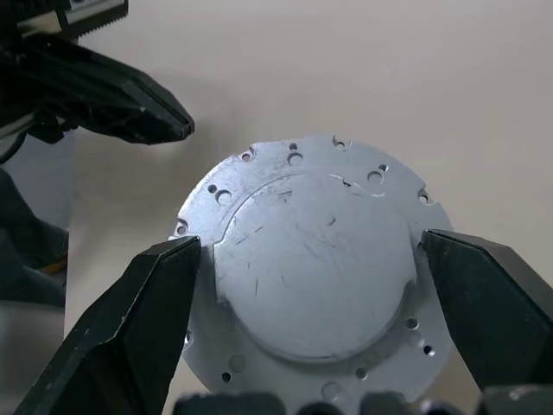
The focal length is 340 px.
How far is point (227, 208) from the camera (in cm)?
10.1
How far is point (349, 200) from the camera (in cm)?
9.6
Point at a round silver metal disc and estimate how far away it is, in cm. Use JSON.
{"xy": [315, 306], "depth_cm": 8.7}
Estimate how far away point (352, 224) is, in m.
0.094
